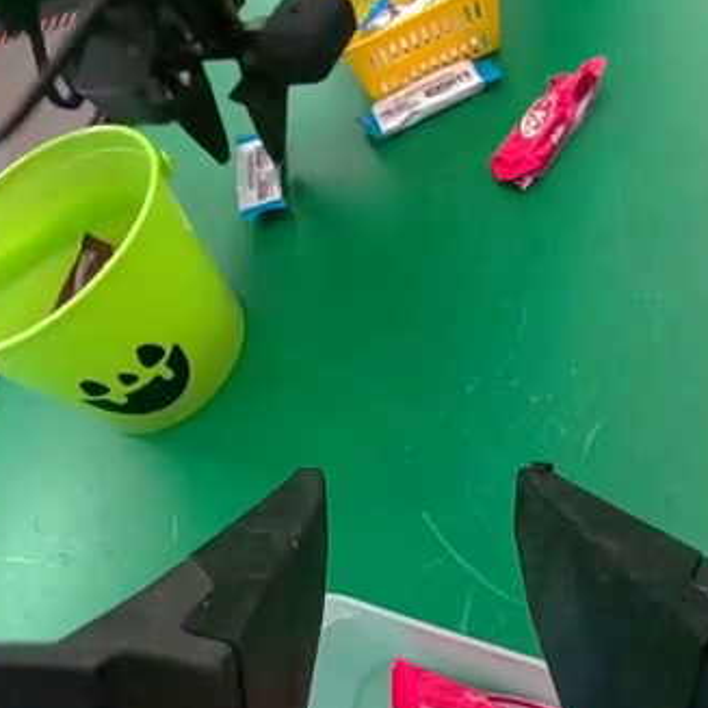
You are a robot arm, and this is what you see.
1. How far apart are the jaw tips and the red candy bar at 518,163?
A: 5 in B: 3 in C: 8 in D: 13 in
D: 13 in
